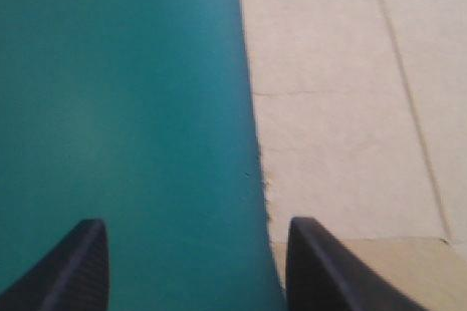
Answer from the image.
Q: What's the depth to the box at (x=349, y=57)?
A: about 33.3 cm
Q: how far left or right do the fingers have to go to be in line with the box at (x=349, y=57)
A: 10.4 cm to the right
